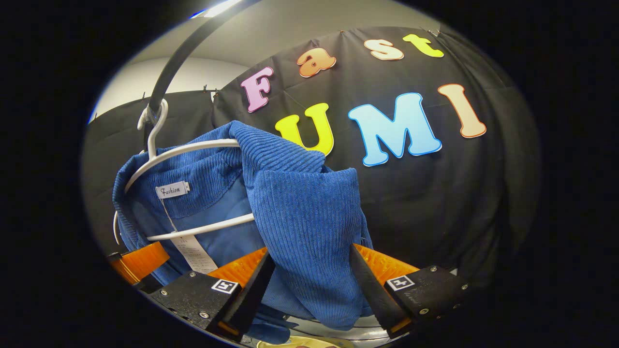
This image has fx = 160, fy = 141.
From this vantage point, how far off is the paper tag at (194, 251)? [inches]

approx. 4.8 inches

am i right that the spot at pixel (406, 118) is further from camera than the jacket at (304, 217)
True or false?

true

Find the distance between the spot at pixel (275, 221) and the camera. [inches]

approx. 4.0 inches

How far is it from the jacket at (304, 217) over to the paper tag at (194, 251)? [inches]

approx. 6.0 inches

What is the direct line distance between the spot at pixel (406, 118) and the spot at pixel (249, 162)? [inches]

approx. 25.5 inches

Of the spot at pixel (328, 101) and the spot at pixel (249, 162), is the latter farther from the camera? True or false?

false

